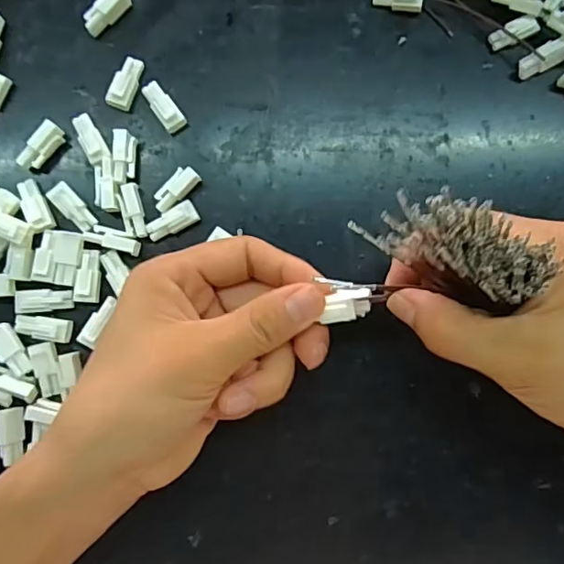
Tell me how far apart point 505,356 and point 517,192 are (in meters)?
0.112

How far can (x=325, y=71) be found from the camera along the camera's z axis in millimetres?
270

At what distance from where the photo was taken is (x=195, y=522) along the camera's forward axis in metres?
0.258

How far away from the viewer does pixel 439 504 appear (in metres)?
0.260

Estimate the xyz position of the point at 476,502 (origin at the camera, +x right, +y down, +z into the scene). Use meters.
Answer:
(0.096, 0.108, 0.260)

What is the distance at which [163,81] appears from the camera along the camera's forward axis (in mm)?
269

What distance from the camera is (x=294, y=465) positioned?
0.259 meters

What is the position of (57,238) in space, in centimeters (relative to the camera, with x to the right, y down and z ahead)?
(-10.4, -2.1, 25.8)

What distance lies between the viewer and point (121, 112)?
0.269m

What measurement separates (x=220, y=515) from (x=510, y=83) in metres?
0.261

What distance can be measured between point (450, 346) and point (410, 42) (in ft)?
0.544

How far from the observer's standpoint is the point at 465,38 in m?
0.274

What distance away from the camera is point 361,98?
27.0 centimetres

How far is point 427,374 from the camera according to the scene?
25.9 centimetres

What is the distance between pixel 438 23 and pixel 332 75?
0.063m

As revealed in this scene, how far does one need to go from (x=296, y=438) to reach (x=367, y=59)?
0.632 feet

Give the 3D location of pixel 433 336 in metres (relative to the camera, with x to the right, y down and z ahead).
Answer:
(0.057, 0.020, 0.199)

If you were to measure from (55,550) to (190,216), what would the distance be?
5.80 inches
